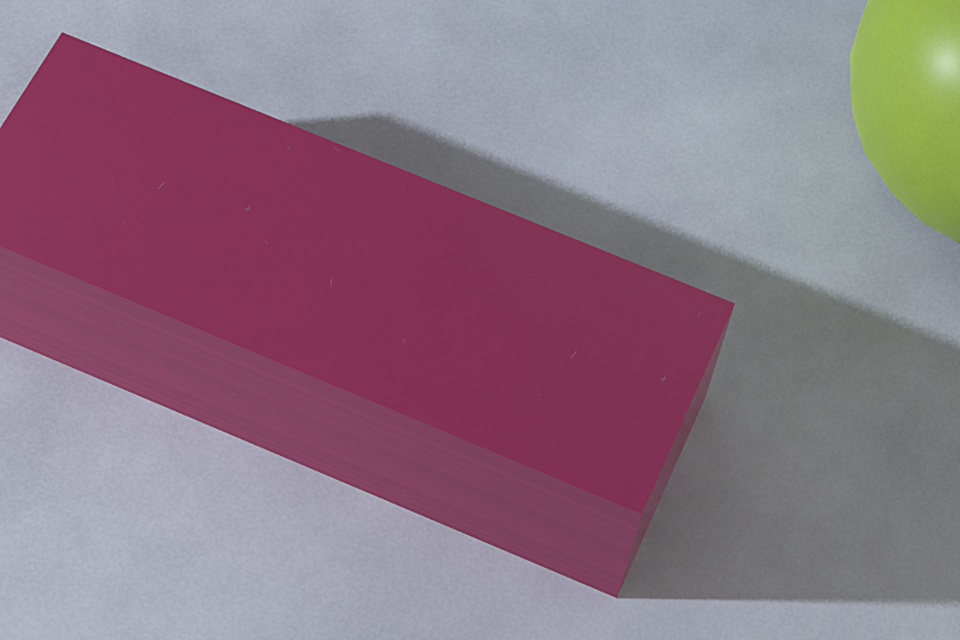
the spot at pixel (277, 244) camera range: 46.9 cm.
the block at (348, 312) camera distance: 46.3 cm.
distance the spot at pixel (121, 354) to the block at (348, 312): 4.7 cm.
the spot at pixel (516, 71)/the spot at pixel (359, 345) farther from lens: The spot at pixel (516, 71).
